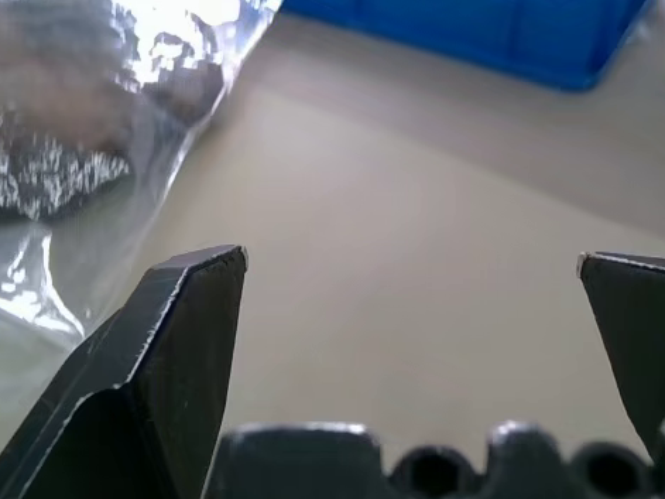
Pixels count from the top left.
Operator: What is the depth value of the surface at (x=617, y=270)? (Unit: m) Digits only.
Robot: 0.086
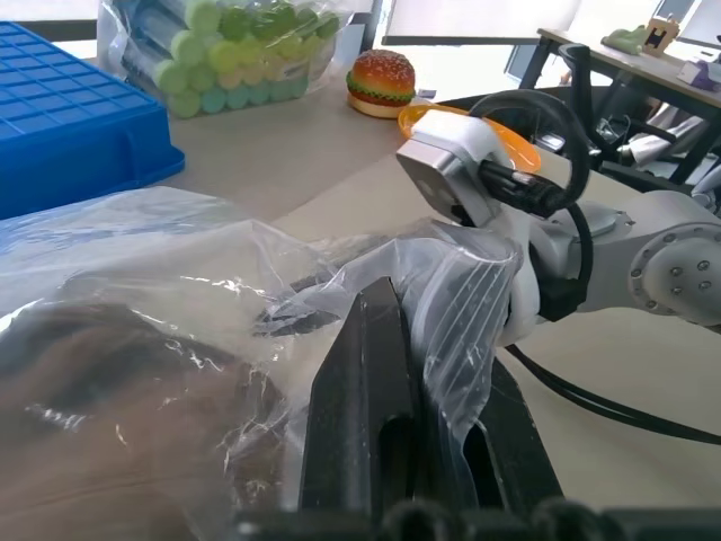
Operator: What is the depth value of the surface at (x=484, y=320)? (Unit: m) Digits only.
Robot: 0.072
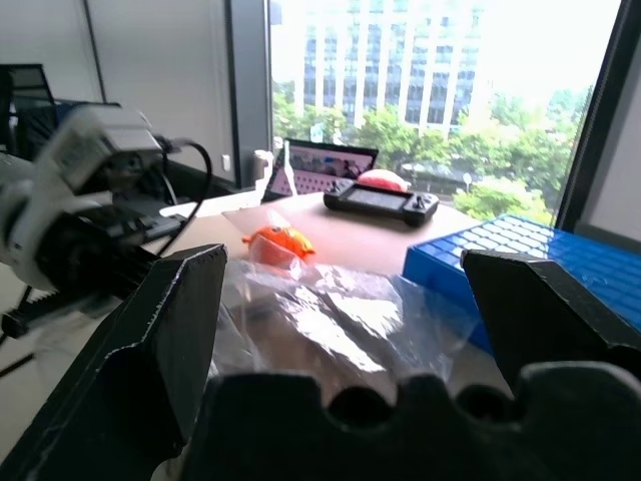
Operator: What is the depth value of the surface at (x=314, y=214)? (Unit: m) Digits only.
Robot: 0.709
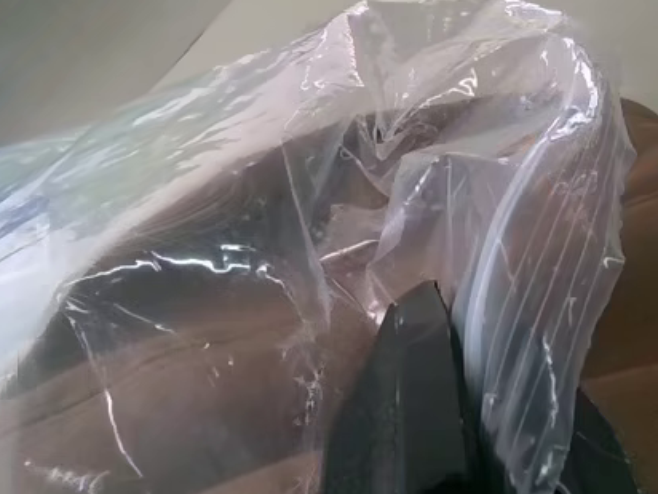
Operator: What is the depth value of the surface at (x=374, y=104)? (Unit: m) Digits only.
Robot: 0.124
